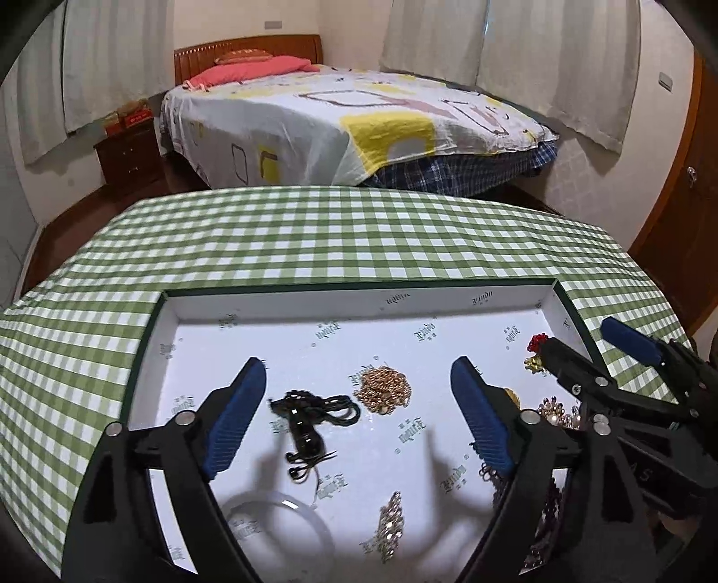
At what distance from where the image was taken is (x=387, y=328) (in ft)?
0.657

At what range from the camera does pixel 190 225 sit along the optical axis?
0.311 meters

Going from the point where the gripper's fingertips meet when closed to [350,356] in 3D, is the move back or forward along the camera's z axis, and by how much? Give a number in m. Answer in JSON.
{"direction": "forward", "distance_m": 0.053}

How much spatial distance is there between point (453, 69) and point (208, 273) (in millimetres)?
1773

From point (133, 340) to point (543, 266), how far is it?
436 millimetres

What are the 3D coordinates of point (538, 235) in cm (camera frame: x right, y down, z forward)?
(27.1, -8.2, 34.9)

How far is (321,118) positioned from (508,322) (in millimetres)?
391

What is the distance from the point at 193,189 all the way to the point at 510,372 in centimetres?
169.7

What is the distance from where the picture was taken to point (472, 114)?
724 mm

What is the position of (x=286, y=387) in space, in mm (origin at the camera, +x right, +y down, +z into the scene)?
(-46, 63, 165)

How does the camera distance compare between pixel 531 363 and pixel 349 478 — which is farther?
pixel 531 363

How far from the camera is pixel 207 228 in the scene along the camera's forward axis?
12.05 inches

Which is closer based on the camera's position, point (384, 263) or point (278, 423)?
point (278, 423)

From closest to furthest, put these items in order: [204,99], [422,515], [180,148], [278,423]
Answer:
[422,515], [278,423], [204,99], [180,148]

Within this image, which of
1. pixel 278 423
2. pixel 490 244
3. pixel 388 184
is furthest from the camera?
pixel 388 184

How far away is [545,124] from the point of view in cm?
104.0

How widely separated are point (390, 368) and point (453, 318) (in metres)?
0.070

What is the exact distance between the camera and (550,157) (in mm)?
1016

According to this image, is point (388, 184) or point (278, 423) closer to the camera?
point (278, 423)

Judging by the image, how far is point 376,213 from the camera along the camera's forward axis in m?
0.339

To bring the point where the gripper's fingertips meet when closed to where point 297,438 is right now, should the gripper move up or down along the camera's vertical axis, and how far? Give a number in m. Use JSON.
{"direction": "down", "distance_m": 0.046}

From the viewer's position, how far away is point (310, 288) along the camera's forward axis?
0.184m

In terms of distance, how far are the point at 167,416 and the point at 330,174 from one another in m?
0.381

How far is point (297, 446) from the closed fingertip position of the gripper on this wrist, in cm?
6.2

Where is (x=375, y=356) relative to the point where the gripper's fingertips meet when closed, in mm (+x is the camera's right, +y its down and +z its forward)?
(12, 11, 54)

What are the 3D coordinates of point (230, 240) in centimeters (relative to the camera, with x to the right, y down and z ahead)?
(-14.7, -5.6, 28.9)

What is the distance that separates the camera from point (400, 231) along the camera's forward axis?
316 mm
